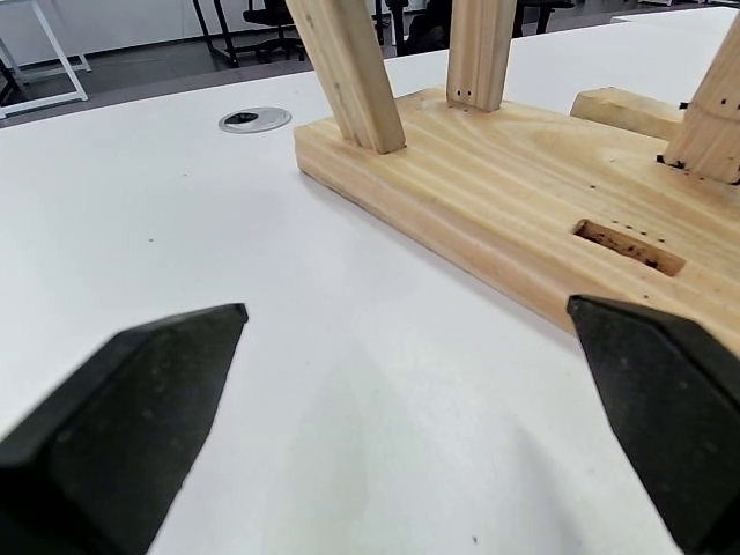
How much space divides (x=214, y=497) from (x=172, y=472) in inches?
2.01

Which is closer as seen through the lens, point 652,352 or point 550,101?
point 652,352

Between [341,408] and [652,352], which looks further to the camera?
[341,408]

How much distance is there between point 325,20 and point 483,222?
126mm

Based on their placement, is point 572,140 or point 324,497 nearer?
point 324,497

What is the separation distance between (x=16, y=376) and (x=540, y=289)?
0.22 m

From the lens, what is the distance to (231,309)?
91 mm

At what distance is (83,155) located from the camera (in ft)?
0.93

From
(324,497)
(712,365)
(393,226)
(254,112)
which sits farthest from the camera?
(254,112)

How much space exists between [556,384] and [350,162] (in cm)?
16.0

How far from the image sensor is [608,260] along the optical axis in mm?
138

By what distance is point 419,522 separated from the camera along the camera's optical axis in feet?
0.33

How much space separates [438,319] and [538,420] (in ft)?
0.18

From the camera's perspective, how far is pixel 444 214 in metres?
0.17

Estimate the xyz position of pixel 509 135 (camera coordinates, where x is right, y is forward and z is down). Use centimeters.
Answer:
(7.8, 22.4, -10.2)

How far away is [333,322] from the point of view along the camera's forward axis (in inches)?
6.17

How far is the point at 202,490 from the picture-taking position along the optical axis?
10.8 centimetres

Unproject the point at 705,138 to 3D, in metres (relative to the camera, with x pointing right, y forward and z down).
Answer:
(0.165, 0.179, -0.082)

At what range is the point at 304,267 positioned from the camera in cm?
18.3

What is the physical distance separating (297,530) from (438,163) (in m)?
0.18

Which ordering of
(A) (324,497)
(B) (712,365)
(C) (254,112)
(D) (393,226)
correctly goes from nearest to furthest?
(B) (712,365) < (A) (324,497) < (D) (393,226) < (C) (254,112)

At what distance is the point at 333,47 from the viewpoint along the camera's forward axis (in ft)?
0.59

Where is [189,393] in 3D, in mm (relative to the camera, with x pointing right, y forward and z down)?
(-41, 72, 20)
